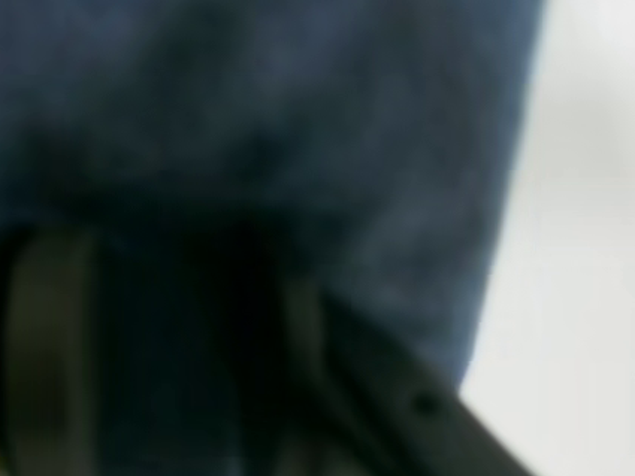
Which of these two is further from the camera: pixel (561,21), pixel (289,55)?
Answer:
pixel (561,21)
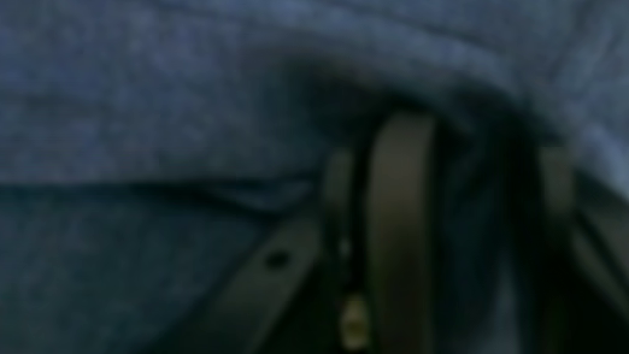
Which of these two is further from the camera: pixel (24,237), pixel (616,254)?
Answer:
pixel (24,237)
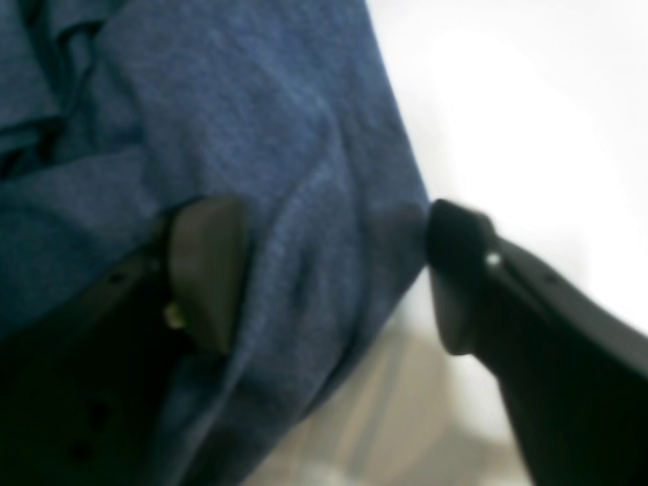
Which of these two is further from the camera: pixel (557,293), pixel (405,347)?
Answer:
pixel (405,347)
